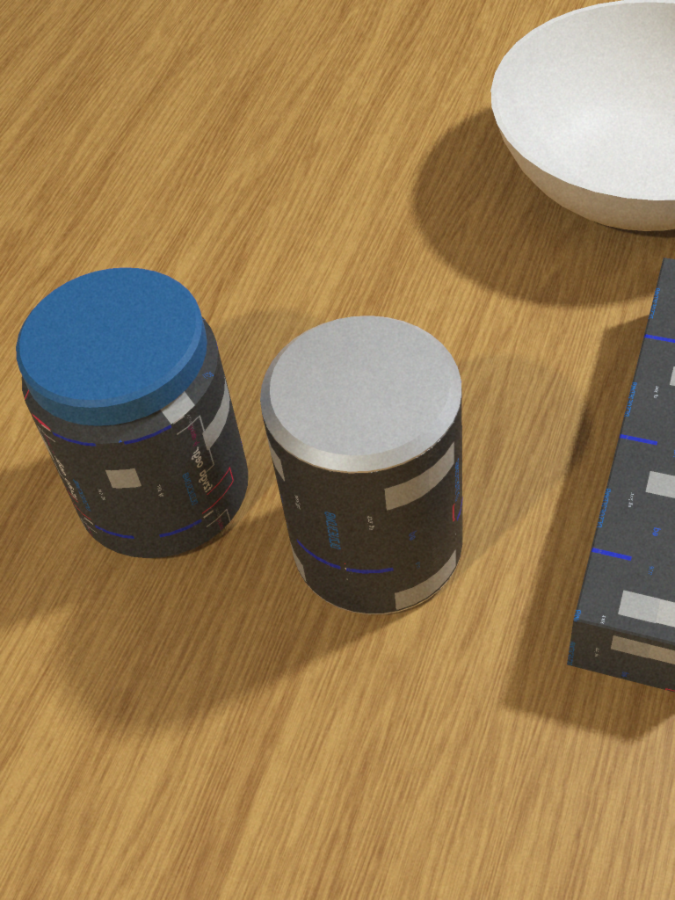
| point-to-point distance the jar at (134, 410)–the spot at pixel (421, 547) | 122mm. |
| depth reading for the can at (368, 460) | 413mm. |
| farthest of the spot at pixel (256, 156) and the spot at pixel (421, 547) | The spot at pixel (256, 156). |
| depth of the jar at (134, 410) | 445mm. |
